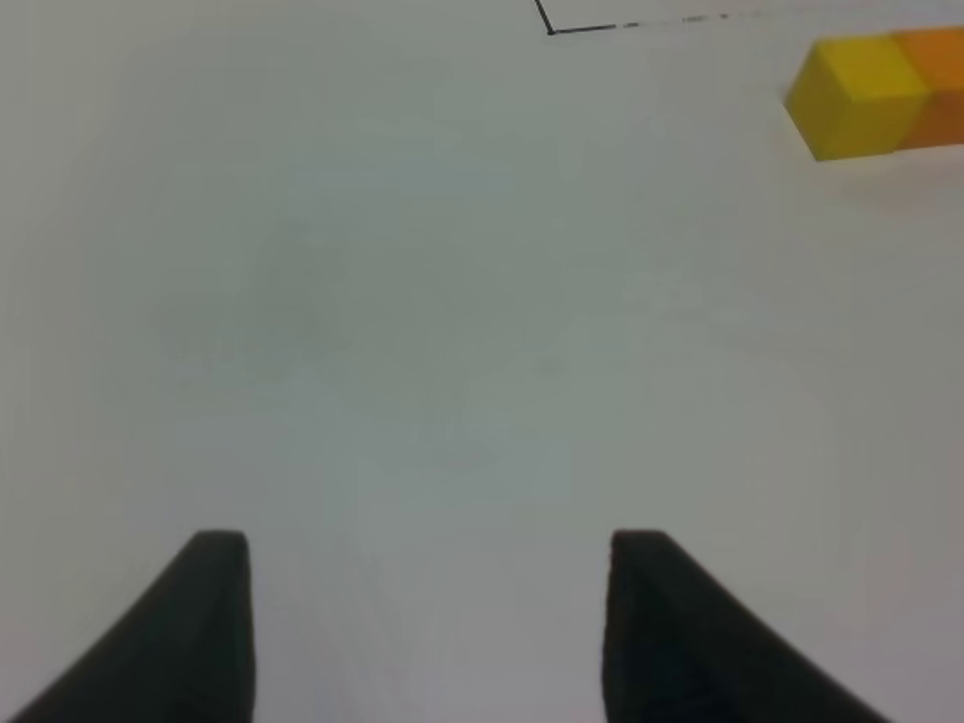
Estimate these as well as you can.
the yellow cube near (855, 99) distance from fingertips: 419 millimeters
